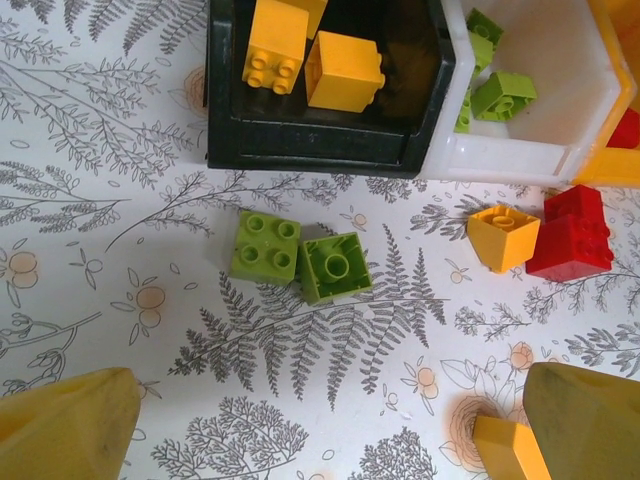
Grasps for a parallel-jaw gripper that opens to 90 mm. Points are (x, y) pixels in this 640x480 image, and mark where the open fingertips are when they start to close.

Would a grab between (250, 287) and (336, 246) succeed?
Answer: No

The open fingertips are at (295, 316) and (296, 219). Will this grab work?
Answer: Yes

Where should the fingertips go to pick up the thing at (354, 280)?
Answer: [[287, 322], [306, 215]]

